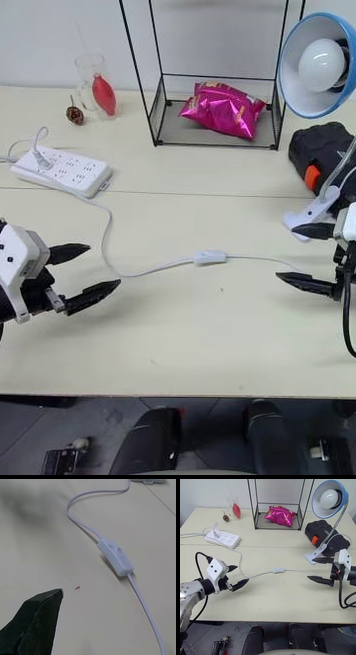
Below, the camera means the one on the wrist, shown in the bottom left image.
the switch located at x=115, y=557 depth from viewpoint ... 23.7 cm
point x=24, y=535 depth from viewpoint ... 29.6 cm
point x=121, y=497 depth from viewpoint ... 39.5 cm
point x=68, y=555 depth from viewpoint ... 27.1 cm
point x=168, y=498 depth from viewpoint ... 40.9 cm
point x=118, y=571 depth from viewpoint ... 23.3 cm
